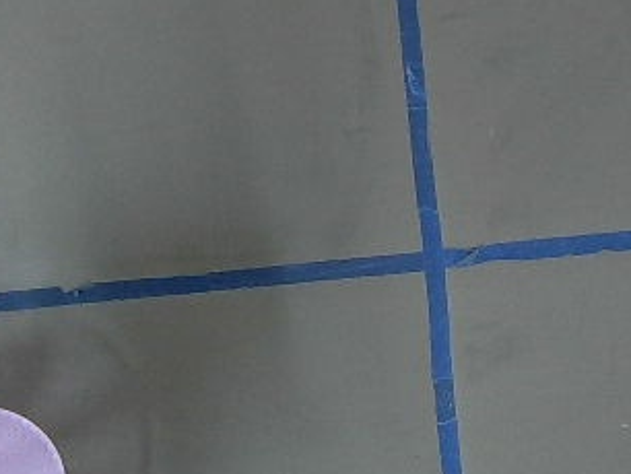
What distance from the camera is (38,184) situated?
1.636 ft

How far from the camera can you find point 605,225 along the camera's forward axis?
1.568ft

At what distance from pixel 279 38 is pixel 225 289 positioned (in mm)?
130

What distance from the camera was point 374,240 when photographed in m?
0.488

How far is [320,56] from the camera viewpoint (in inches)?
19.00

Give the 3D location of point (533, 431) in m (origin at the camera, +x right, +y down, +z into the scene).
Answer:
(0.112, 0.101, 0.489)

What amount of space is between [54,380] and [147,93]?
0.156 meters

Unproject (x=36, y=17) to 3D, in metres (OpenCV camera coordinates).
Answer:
(-0.139, -0.110, 0.492)

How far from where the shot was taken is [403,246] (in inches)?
19.16

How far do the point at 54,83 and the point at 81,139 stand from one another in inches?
1.20

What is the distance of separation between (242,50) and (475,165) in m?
0.130

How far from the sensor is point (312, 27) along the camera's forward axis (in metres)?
0.482

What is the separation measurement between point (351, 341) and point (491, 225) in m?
0.093

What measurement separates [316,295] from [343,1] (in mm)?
149

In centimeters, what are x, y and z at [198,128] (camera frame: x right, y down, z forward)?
(-5.8, -5.5, 49.0)

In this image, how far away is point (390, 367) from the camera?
0.492 meters

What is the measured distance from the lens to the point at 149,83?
49.0cm

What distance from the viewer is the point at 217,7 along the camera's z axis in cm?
48.5
